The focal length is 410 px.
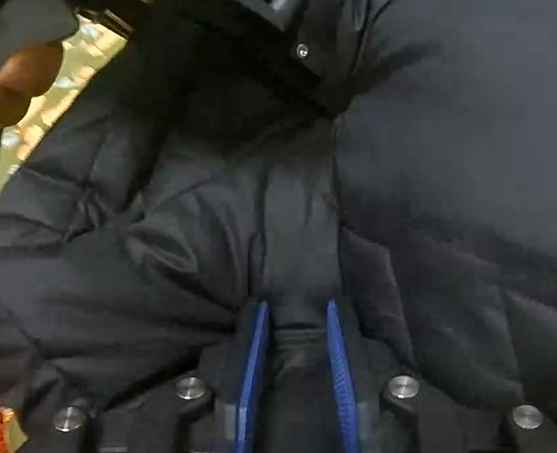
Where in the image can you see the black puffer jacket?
[535, 142]

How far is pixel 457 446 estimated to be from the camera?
0.06m

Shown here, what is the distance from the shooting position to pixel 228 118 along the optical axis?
0.14m

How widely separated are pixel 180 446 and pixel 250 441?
0.01 meters

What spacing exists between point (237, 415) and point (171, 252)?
2.45 inches

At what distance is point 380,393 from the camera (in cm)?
8.2

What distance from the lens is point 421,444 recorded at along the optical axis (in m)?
0.06

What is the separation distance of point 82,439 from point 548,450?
0.293 ft

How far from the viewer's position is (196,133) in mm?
145

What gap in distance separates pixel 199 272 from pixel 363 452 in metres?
0.07

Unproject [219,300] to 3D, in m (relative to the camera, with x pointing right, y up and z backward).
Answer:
(-0.019, -0.024, -0.127)

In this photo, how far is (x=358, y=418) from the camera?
76mm

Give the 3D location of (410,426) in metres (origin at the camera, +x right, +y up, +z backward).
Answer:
(0.026, -0.040, -0.072)

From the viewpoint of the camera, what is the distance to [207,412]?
8.0cm

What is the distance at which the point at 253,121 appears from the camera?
146 mm
